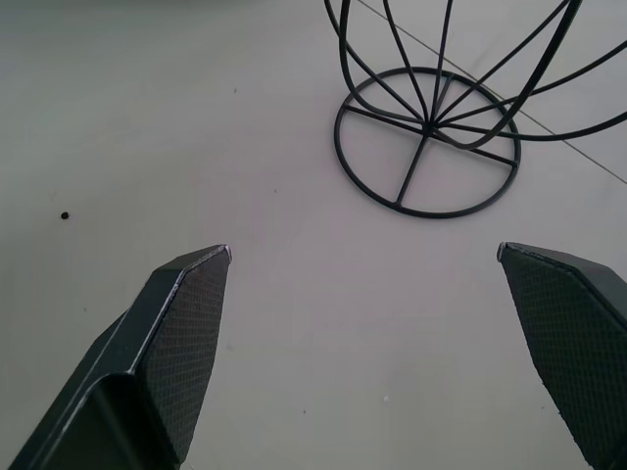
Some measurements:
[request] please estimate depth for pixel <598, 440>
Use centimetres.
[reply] 6.6
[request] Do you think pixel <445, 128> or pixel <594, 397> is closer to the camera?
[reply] pixel <594, 397>
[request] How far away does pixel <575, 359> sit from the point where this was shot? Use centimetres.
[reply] 7.1
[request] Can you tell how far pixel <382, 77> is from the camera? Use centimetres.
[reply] 28.0
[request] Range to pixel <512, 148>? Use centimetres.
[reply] 25.5
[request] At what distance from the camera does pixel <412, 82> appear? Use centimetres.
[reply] 27.8
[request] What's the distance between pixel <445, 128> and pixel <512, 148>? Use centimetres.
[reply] 4.6
